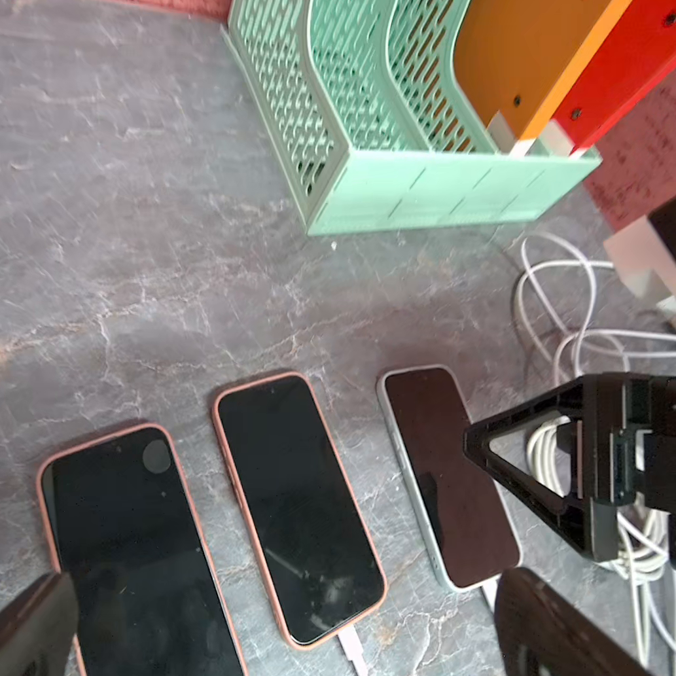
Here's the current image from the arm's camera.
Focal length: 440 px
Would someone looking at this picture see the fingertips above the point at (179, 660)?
yes
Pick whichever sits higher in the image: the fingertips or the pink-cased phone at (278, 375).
the pink-cased phone at (278, 375)
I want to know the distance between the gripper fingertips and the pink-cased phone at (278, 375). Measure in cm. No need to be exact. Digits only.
22
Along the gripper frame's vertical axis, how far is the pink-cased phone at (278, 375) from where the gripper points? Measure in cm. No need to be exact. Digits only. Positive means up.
-8
